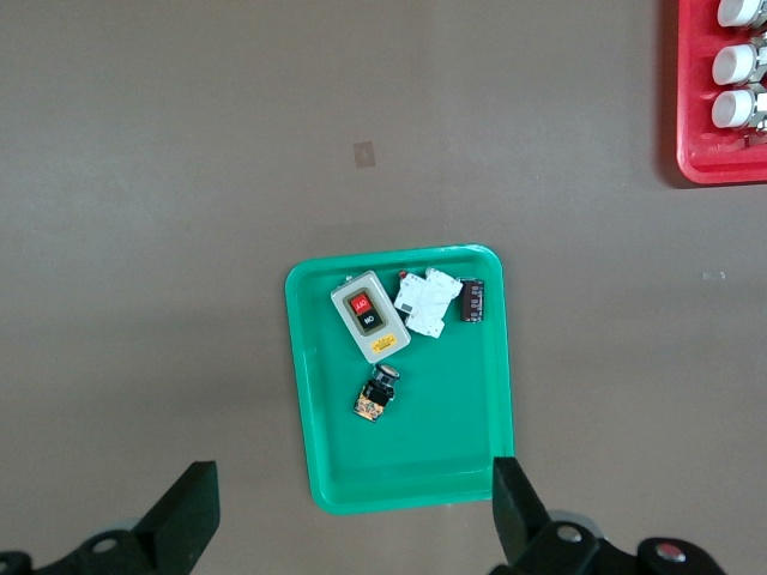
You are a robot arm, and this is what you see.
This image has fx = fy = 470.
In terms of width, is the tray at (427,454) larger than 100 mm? Yes
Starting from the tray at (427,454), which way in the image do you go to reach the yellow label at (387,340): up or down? Up
